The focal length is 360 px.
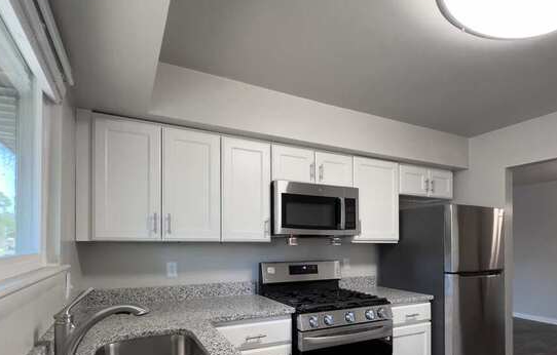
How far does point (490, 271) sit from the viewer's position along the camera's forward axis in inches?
118

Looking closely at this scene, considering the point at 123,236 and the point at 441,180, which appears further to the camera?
the point at 441,180

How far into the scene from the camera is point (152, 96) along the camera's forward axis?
83.9 inches

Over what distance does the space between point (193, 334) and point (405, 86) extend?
80.6 inches

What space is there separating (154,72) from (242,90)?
2.84 feet

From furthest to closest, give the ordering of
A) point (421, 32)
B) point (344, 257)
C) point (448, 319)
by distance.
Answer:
point (344, 257) → point (448, 319) → point (421, 32)

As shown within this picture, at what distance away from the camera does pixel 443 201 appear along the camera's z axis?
3.74m

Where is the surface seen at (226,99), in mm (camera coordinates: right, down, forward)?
(-346, -523, 2384)

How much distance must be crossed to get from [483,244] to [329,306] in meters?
1.49

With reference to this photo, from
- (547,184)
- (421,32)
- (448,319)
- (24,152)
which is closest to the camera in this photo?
(24,152)

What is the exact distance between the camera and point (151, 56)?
1.49 meters

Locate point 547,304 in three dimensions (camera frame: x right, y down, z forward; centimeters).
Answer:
(427, 202, 573)

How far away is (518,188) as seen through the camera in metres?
6.42

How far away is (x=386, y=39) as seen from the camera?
1912 millimetres

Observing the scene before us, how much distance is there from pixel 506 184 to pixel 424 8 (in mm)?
2331

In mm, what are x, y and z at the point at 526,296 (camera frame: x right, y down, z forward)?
(4141, 1983, 6009)

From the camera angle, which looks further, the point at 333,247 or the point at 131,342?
the point at 333,247

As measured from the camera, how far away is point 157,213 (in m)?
2.21

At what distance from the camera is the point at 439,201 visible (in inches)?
149

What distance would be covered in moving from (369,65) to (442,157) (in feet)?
5.50

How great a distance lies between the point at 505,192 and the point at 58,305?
352cm

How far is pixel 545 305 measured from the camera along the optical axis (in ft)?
18.9
